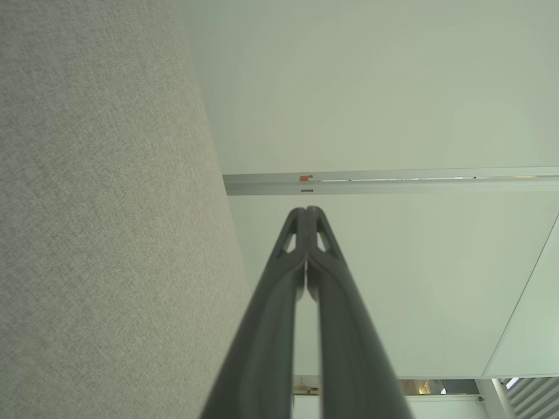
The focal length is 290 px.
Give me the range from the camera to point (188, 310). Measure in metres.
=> 0.324 metres.
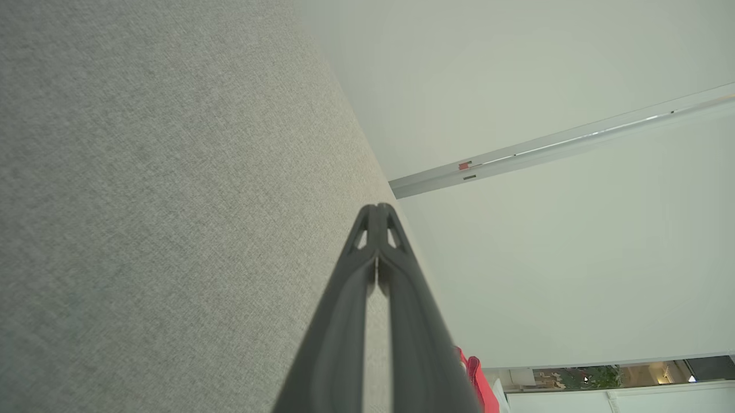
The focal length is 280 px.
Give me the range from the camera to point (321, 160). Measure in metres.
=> 0.299 metres.
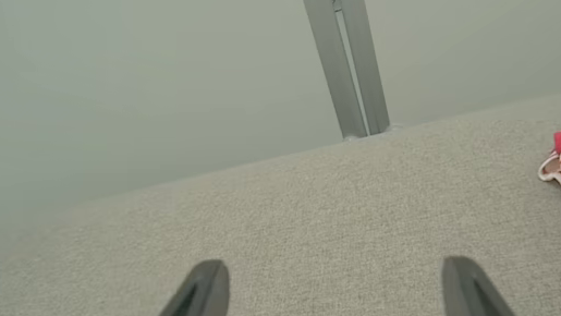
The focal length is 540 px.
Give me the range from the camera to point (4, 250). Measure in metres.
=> 0.518 metres.
